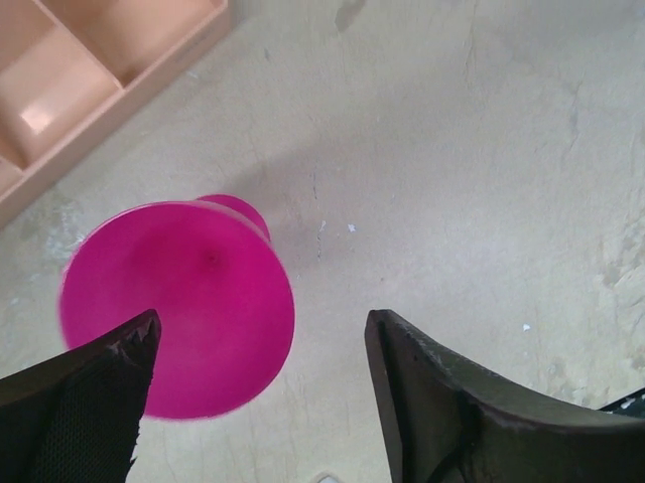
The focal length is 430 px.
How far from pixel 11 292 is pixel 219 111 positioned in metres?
0.198

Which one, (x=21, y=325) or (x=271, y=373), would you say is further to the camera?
(x=21, y=325)

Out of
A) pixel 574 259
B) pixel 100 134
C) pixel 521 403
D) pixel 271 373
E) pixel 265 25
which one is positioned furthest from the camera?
pixel 574 259

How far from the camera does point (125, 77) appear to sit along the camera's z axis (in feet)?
0.928

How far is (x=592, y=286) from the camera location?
360mm

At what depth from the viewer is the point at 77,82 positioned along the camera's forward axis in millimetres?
262

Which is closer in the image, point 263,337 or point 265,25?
point 263,337

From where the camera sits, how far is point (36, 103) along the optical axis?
10.22 inches

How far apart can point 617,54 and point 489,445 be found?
0.372 m

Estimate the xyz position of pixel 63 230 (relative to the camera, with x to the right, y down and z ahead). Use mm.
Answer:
(-184, -8, 296)

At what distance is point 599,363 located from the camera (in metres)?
0.370

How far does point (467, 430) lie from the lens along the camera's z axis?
0.079 metres

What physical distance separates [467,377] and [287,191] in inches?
9.44

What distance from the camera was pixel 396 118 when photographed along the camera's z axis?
1.049 ft

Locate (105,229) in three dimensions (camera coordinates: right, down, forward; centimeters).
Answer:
(-7.6, -0.4, 14.6)

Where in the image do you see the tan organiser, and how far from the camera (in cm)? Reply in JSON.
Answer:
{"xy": [13, 112], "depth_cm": 25.8}

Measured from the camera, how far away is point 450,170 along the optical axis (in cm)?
33.1

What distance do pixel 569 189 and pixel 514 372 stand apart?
0.499 feet
